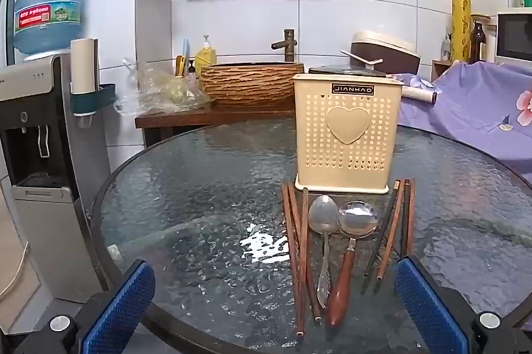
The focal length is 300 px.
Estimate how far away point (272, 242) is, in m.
0.313
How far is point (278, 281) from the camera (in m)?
0.255
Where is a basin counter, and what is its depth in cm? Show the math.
Pixel: (248, 85)
Edges: (251, 62), (252, 106)
Apparent span = sqrt((252 - 251)^2 + (106 - 62)^2) = 44 px
Actual span ≈ 14.6 cm
Distance = focal length * actual span / apparent span = 300 * 14.6 / 44 = 99.5 cm
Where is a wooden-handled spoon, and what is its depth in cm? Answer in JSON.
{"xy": [352, 230], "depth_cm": 30.7}
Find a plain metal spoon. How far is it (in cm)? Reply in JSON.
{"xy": [323, 221], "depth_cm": 32.4}
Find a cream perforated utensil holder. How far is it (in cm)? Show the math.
Pixel: (346, 133)
Edges: (296, 131), (395, 135)
Apparent span = sqrt((395 - 296)^2 + (135 - 131)^2) = 99 px
Actual span ≈ 13.1 cm
Distance = focal length * actual span / apparent span = 300 * 13.1 / 99 = 39.7 cm
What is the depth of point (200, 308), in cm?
22.0
